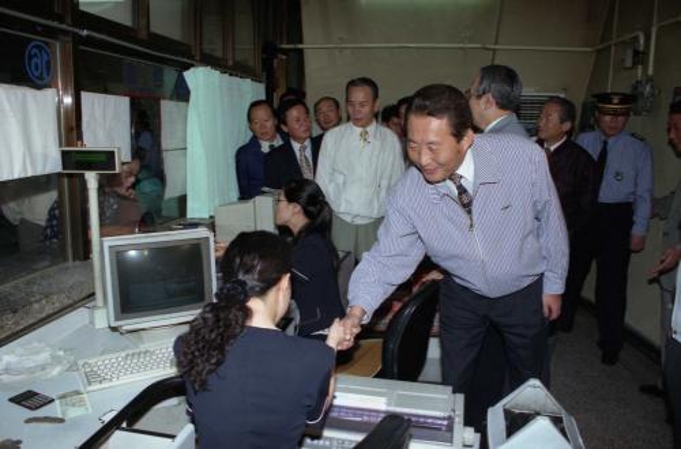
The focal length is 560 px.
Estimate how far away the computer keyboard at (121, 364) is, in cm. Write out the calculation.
Edges: (81, 375), (174, 357)
Physical size ~ 27.8 cm
Apparent size = sqrt((174 - 81)**2 + (375 - 357)**2) = 95 px
Distance from the camera = focal length * physical size / apparent size = 560 * 27.8 / 95 = 163.9 cm
